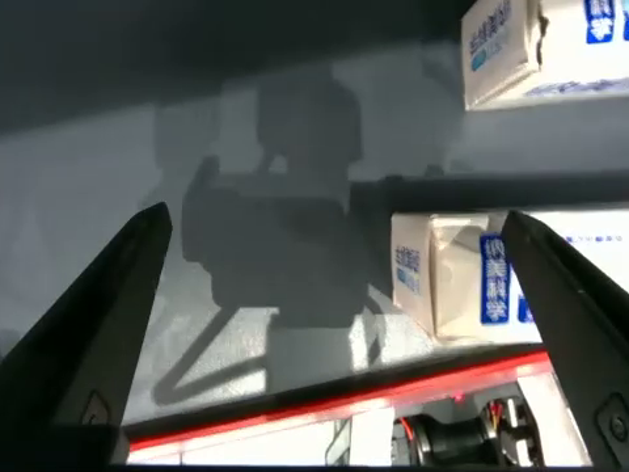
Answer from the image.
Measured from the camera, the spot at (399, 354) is 19 cm away.
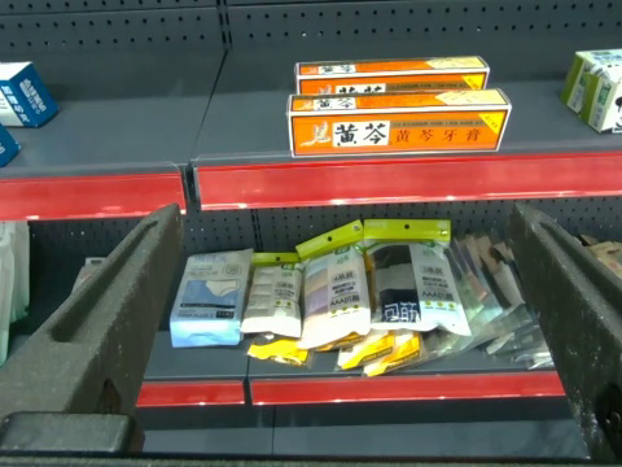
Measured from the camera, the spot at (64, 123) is 45 cm away.
